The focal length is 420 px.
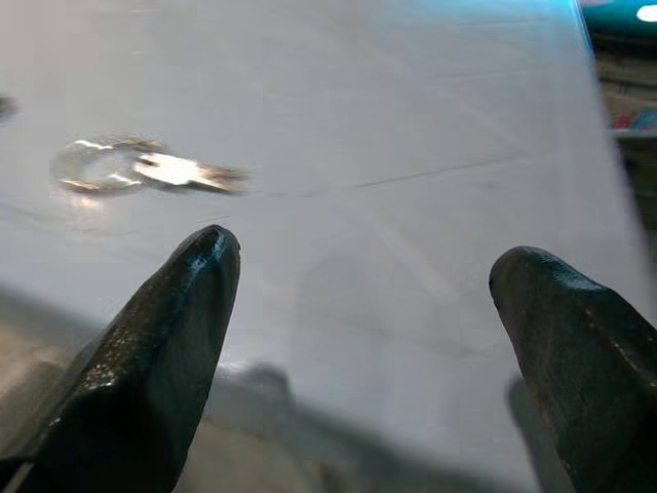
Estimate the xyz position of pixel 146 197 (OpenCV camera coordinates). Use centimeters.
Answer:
(-9.5, -2.4, 21.8)

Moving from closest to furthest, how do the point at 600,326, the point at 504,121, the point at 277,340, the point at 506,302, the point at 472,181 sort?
the point at 600,326, the point at 506,302, the point at 277,340, the point at 472,181, the point at 504,121

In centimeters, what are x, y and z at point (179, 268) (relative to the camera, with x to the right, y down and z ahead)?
(-2.8, 0.5, 7.7)

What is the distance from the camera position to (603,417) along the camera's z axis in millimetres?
66

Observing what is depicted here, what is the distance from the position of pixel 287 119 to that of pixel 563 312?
0.251 m

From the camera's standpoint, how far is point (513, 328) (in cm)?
9.4

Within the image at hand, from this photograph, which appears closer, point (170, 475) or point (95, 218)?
point (170, 475)

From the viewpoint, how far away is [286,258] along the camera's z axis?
193 millimetres

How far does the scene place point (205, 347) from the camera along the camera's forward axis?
7.9cm

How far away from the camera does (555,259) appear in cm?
8.8

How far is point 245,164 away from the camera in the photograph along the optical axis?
0.805 ft

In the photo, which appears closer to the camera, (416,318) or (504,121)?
(416,318)

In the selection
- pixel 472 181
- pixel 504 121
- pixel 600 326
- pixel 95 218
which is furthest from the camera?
pixel 504 121

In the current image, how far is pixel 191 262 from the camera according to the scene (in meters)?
0.080

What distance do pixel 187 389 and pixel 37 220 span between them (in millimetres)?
179

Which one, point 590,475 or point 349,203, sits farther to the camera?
point 349,203

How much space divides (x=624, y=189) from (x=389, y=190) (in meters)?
0.159

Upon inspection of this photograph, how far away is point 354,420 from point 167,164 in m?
0.176

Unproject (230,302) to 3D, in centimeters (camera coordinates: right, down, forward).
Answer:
(-2.3, 1.4, 9.6)

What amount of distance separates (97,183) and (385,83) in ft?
0.809

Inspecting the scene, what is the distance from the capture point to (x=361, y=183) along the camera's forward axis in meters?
0.241

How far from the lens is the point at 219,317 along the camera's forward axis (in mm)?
87
